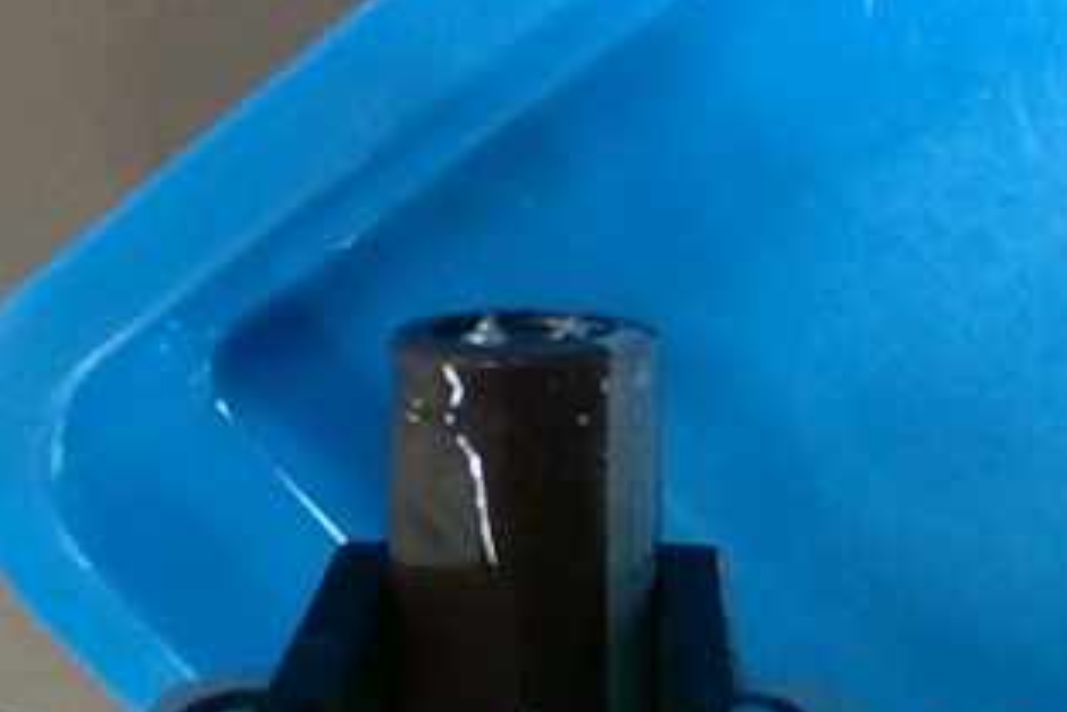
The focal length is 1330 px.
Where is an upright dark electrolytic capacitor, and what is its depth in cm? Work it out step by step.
Location: (519, 611)
Edges: (397, 617), (653, 615)
Span in pixels = sqrt((653 - 397)**2 + (617 - 615)**2) = 256 px
Real span ~ 2.7 cm
Distance from the camera = focal length * real span / span in pixels = 1330 * 2.7 / 256 = 14.0 cm
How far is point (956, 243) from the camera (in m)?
0.173
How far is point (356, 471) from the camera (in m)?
0.196
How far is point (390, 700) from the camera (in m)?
0.148
